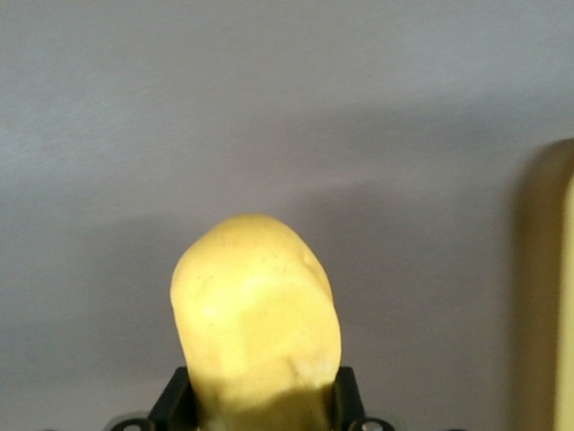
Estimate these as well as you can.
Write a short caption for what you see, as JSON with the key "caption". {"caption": "A yellow potato-like object between black gripper fingers over a plain grey surface"}
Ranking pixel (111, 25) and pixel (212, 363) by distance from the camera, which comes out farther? pixel (111, 25)
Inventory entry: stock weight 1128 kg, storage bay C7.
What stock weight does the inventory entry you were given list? The entry lists a stock weight of 1128 kg.
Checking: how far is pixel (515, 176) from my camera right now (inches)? about 9.8 inches
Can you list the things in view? I can see a yellow potato-like object, parts of my black gripper, a grey surface, and part of a yellow-tan object with a rounded corner at the right edge.
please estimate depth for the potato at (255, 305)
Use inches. about 4.9 inches
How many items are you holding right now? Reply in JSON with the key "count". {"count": 1}
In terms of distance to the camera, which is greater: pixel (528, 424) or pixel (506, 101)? pixel (528, 424)
